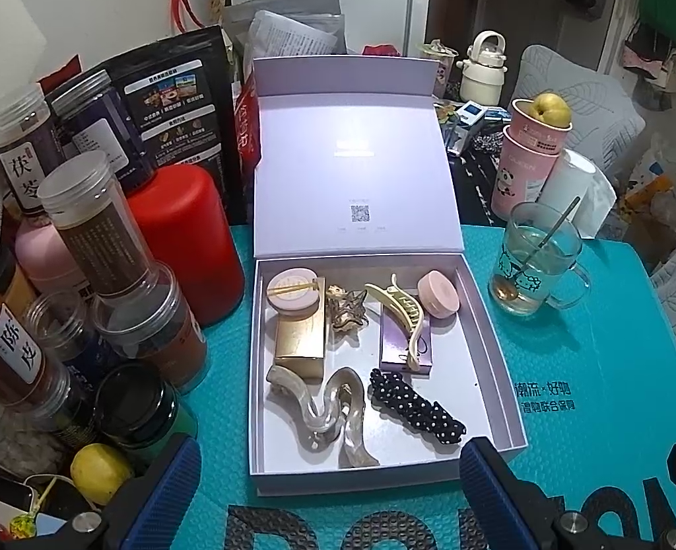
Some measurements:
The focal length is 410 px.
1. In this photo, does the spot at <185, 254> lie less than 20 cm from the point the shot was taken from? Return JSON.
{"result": false}
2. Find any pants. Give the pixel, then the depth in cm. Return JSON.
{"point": null, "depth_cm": null}
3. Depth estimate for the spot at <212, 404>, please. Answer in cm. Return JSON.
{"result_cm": 35.4}
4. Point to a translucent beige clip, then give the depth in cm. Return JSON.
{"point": [328, 415], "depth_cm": 31.4}
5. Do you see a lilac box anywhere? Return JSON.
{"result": true}
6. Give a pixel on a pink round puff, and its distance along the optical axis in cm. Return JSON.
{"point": [437, 292], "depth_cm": 40.5}
